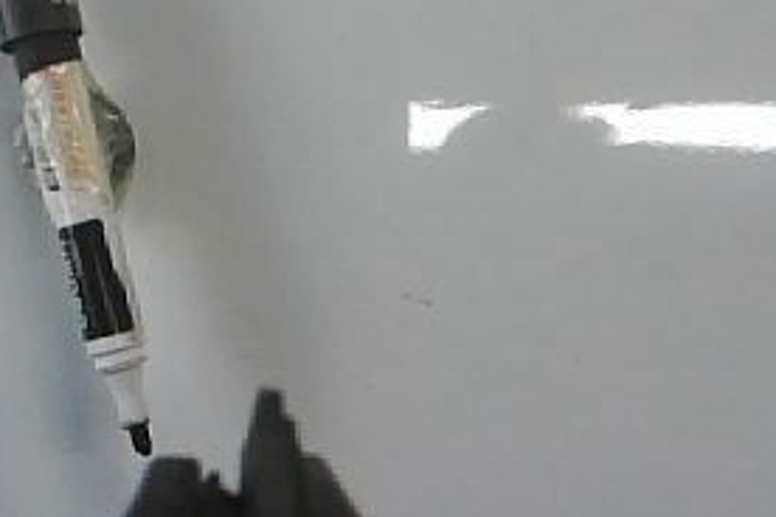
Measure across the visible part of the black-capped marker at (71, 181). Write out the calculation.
Physical size ~ 1.7 cm
Edge pixels: (40, 189), (108, 172)
Apparent size = sqrt((108 - 40)**2 + (189 - 172)**2) = 70 px
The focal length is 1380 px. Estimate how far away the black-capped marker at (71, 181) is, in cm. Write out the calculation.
Distance from the camera = focal length * physical size / apparent size = 1380 * 1.7 / 70 = 33.5 cm
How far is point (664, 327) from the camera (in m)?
0.351
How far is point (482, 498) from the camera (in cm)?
35.3
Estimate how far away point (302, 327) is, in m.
0.356
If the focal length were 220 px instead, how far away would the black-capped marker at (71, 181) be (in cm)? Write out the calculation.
Distance from the camera = focal length * physical size / apparent size = 220 * 1.7 / 70 = 5.3 cm
